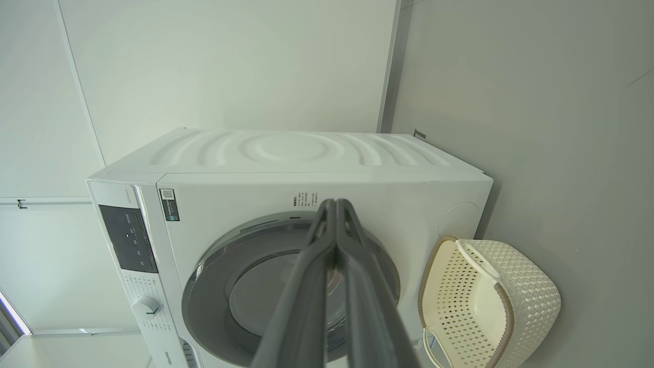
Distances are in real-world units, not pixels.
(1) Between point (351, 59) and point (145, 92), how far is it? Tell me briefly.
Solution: Looks like 26.7 inches.
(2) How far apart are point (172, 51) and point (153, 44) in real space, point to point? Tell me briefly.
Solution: Somewhere around 2.2 inches.
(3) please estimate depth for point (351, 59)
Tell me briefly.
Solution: Approximately 33.4 inches.
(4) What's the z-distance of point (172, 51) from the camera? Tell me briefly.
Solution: Approximately 29.7 inches.
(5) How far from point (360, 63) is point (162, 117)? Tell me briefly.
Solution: Around 27.4 inches.
